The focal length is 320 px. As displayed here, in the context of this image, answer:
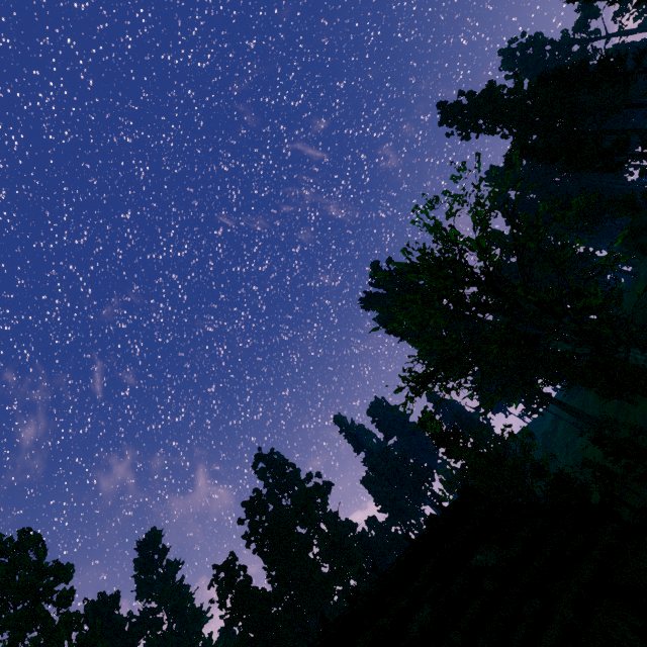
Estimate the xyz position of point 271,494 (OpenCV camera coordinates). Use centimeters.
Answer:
(-1169, 3847, 7262)

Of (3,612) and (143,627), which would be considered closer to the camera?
(3,612)

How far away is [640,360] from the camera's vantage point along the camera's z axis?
1152 cm

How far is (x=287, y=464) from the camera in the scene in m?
78.6

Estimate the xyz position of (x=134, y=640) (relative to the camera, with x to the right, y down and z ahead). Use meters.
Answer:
(-43.24, 72.68, 74.19)

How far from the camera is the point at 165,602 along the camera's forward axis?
258 ft

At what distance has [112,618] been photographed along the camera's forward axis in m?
78.7

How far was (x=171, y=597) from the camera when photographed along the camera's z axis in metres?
79.2

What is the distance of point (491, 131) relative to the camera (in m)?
58.6

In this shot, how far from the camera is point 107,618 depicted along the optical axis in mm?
79062

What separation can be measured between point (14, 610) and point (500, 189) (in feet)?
250

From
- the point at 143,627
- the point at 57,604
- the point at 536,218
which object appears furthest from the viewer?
the point at 143,627

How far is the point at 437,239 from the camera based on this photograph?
14.4 meters

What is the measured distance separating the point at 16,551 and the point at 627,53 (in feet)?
352

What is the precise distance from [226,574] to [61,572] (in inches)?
1006

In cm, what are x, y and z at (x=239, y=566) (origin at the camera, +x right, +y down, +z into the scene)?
(-1548, 4458, 5931)

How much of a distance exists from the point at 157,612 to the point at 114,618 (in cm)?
1084

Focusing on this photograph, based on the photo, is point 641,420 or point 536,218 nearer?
point 536,218

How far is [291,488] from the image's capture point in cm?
7912

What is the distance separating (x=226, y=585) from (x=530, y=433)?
5891 centimetres

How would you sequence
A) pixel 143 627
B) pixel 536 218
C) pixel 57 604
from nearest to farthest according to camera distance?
pixel 536 218 → pixel 57 604 → pixel 143 627

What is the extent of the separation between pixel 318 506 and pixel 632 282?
85298 millimetres

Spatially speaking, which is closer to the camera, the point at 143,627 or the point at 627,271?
the point at 627,271
